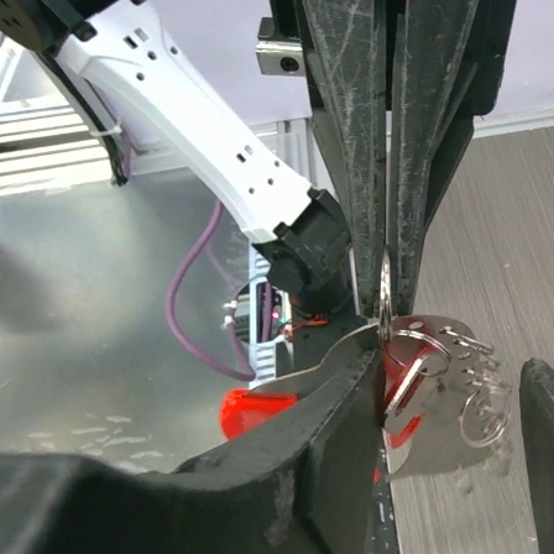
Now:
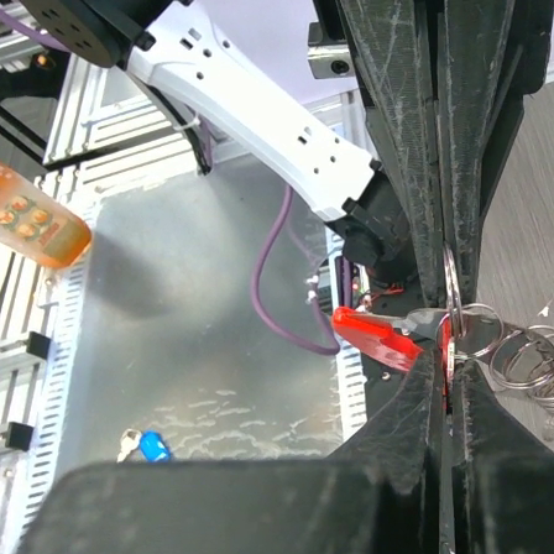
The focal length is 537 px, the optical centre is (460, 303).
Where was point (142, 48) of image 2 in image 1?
[80, 38]
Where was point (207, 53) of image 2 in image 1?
[151, 56]
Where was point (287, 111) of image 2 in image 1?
[228, 127]
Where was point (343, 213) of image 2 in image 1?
[273, 237]
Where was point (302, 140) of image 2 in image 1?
[240, 158]
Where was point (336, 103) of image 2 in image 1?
[273, 130]
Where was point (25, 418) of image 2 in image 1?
out of view
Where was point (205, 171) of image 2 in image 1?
[121, 182]
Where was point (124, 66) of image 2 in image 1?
[55, 52]
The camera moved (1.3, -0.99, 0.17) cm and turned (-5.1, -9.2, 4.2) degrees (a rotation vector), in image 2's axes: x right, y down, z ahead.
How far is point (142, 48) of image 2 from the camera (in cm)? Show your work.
Same point in image 1: (80, 38)
Lens distortion: too large to triangulate
Depth by eye ≈ 37.8 cm
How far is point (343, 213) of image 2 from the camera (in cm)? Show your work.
Same point in image 1: (273, 237)
Lens distortion: small
With the camera's turn undone = (273, 237) rotated by (5.1, 9.2, -4.2) degrees = (358, 202)
Shift in x = 358 - 343 = 15 px
Pixels from centre = 358 - 460 = -102 px
Depth = (focal length × move right - pixels from centre × move ahead) / shift = (537 × 1.3 - (-102) × 0.17) / 15 = (698.1 - (-17.34)) / 15 = 715.44 / 15 = 47.7 cm
